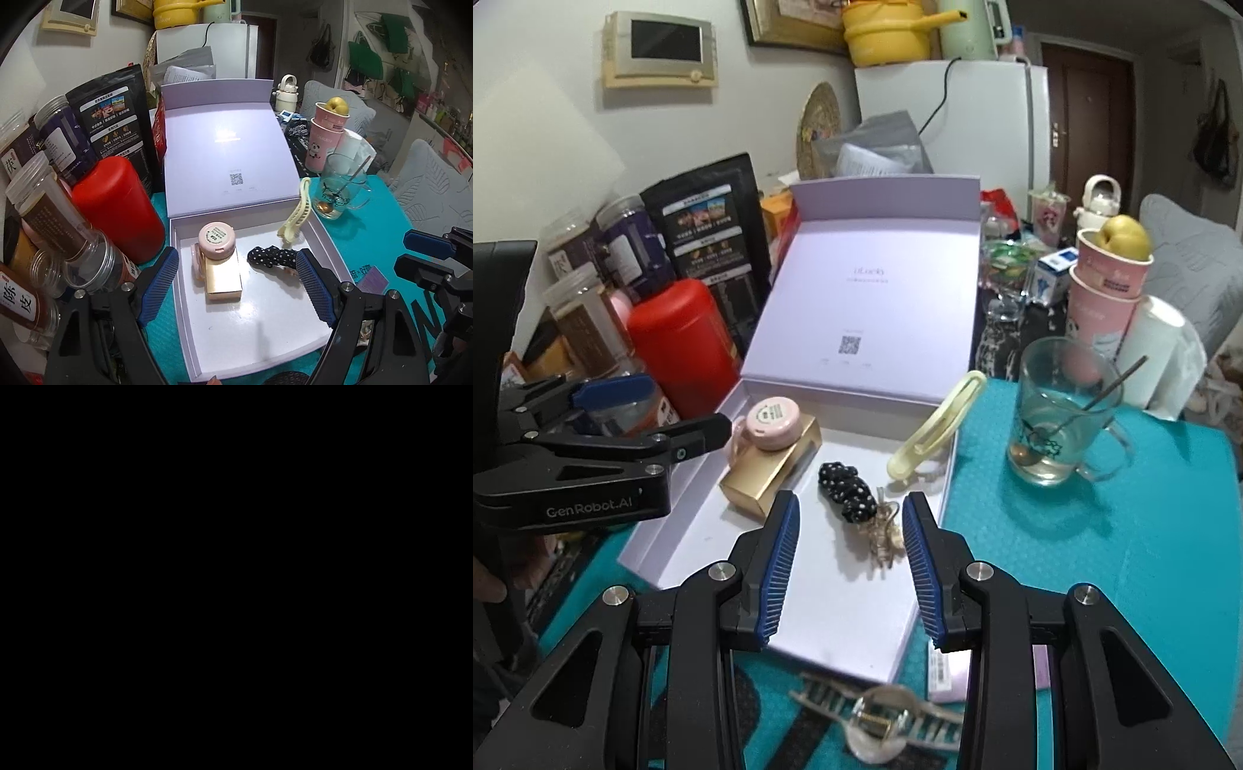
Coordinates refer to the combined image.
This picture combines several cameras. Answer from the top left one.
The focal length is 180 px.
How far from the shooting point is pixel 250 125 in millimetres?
322

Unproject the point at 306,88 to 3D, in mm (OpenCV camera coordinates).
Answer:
(346, -539, 713)

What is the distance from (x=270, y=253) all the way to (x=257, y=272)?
0.038m

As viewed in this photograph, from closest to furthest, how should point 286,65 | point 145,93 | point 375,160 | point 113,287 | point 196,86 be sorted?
point 113,287 < point 145,93 < point 196,86 < point 375,160 < point 286,65

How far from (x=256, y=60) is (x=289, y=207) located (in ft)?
2.815

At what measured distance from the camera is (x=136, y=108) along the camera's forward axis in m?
0.238

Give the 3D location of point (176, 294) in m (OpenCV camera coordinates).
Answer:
(-0.069, 0.111, 0.185)

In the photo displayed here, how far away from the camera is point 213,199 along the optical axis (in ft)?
0.880

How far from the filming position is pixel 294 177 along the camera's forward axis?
30.0 centimetres

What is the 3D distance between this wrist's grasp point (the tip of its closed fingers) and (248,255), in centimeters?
14.5

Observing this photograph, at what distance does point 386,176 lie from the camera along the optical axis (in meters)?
1.268

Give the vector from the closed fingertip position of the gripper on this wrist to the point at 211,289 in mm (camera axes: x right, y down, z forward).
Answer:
(-28, 74, 69)

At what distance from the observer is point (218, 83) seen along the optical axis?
297 millimetres

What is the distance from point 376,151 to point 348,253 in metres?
1.944

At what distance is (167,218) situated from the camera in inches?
12.59

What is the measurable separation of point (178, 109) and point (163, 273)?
0.326m

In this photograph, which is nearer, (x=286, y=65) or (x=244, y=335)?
(x=244, y=335)

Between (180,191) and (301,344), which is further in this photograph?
(180,191)

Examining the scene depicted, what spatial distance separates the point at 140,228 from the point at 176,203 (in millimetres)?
66

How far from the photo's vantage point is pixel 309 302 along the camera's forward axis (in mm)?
218

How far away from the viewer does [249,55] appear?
710 millimetres

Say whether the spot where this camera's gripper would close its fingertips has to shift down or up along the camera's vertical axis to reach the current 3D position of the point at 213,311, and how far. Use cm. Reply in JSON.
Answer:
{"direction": "down", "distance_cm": 11.5}

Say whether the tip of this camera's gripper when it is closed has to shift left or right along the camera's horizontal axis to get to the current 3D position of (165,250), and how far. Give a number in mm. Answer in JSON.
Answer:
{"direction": "left", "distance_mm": 44}

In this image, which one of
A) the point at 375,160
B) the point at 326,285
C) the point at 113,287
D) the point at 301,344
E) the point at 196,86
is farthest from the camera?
the point at 375,160

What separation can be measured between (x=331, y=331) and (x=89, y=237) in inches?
13.02

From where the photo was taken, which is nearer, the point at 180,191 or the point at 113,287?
the point at 113,287

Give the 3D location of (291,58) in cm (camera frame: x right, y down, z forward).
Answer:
(93.3, -234.9, 222.9)
